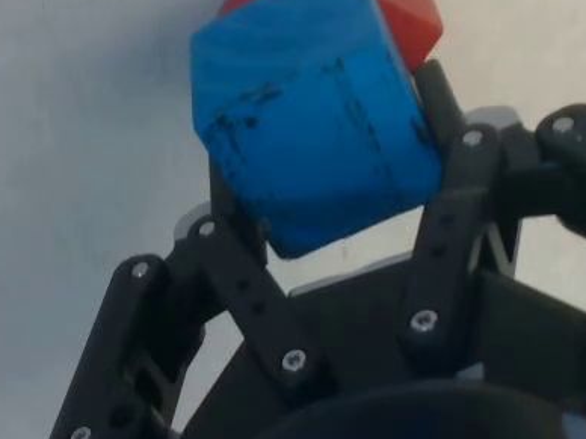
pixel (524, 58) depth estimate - 33 centimeters
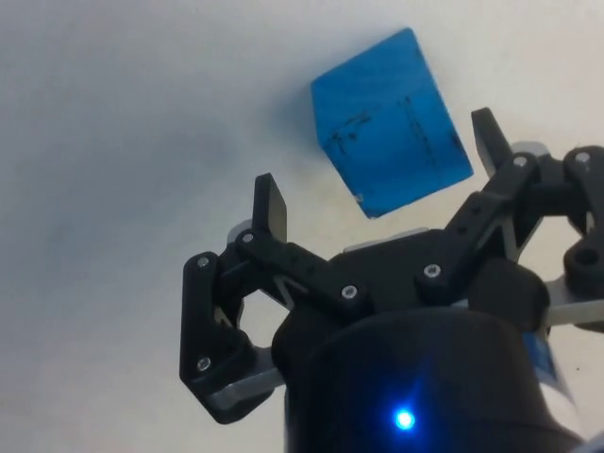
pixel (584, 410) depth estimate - 46 centimeters
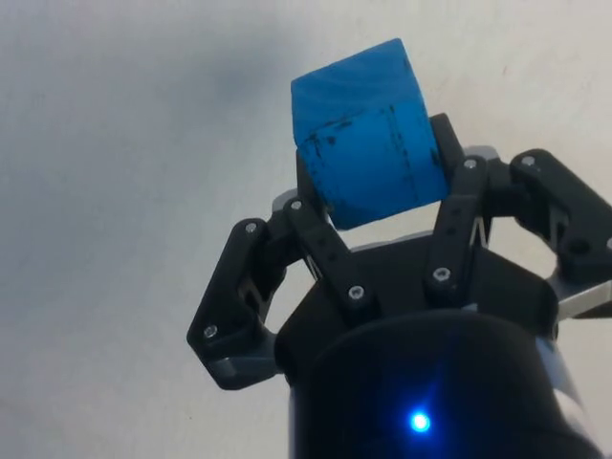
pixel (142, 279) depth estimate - 43 centimeters
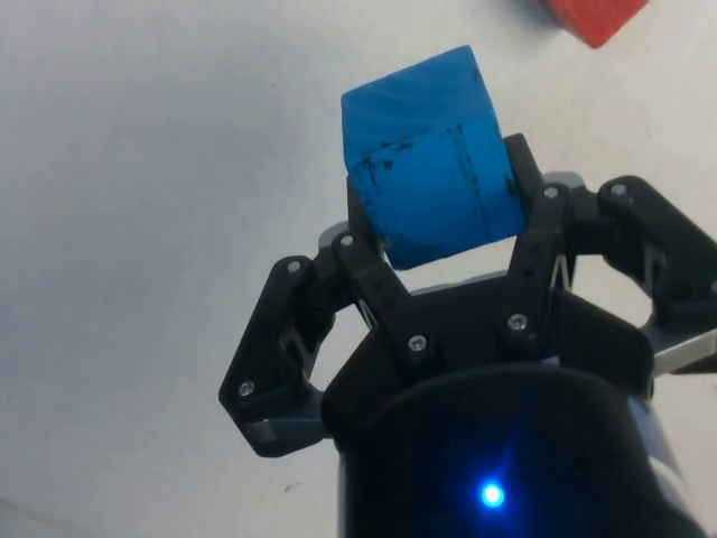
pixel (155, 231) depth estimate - 43 centimeters
